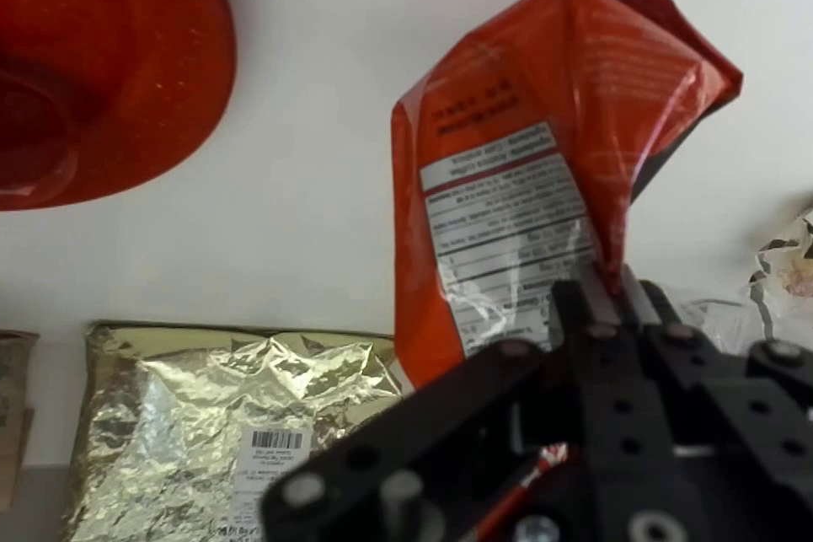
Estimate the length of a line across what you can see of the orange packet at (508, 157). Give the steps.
Real size ≈ 8.0 cm
Edges: (428, 73), (619, 273)
Size in the image = sqrt((619 - 428)^2 + (273 - 73)^2) = 277 px
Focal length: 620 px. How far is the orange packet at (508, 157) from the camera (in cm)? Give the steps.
Distance = focal length * real size / size in the image = 620 * 8.0 / 277 = 17.9 cm
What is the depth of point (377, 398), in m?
0.554
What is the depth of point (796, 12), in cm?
27.5
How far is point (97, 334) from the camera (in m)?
0.467
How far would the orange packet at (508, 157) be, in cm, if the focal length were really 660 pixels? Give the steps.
Distance = focal length * real size / size in the image = 660 * 8.0 / 277 = 19.1 cm
